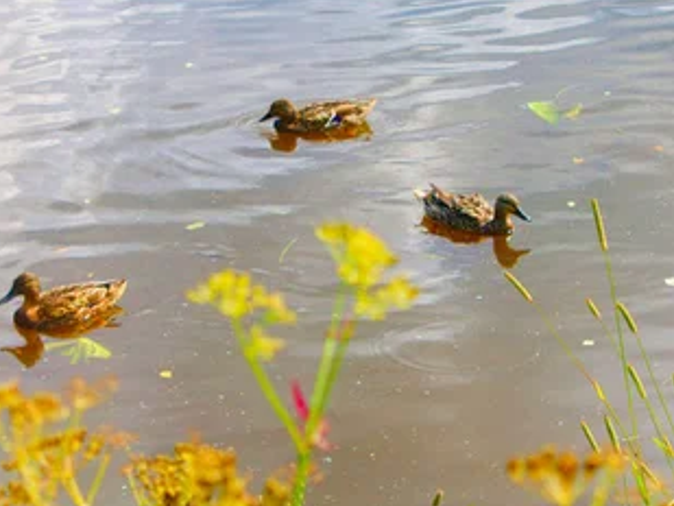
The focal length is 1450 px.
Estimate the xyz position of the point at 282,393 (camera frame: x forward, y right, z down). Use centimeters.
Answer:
(619, -23, 60)

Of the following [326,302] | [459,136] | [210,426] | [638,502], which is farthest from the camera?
[459,136]

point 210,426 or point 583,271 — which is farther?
point 583,271

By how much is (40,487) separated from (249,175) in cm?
691

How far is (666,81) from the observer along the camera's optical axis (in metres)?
9.95

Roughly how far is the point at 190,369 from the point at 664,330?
6.89ft

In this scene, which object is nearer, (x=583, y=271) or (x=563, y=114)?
(x=583, y=271)

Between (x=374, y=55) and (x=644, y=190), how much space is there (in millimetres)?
3463

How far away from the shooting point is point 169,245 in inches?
303

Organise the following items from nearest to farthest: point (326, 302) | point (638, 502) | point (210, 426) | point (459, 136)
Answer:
1. point (638, 502)
2. point (210, 426)
3. point (326, 302)
4. point (459, 136)

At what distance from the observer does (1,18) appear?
1250 cm

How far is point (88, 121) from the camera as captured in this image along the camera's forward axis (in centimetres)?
971

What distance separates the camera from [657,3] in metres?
12.0

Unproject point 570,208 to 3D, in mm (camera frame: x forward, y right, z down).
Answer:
(8058, 1294, -249)

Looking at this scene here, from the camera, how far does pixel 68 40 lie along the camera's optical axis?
11664mm

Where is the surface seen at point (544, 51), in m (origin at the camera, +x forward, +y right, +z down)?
(10.82, 1.55, -1.51)

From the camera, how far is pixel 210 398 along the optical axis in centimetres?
617

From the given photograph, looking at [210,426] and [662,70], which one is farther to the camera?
[662,70]

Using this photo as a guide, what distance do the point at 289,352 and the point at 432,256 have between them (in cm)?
139

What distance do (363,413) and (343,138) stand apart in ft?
12.0

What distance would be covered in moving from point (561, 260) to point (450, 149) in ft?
6.35

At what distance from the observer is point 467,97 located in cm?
990

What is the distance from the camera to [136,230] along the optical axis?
794 cm
